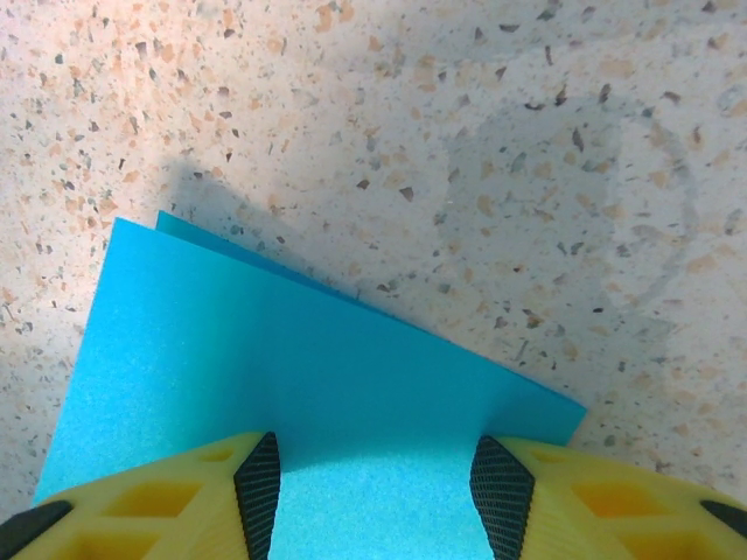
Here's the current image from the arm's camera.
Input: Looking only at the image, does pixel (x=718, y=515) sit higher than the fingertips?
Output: No.
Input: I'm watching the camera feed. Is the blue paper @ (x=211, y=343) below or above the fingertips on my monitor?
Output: In the frame, the blue paper @ (x=211, y=343) is above the fingertips.
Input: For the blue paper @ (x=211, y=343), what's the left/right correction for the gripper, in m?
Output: Around 0.037 m to the left.
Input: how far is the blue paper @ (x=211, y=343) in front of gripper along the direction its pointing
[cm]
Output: Roughly 1.6 cm ahead of the tips.
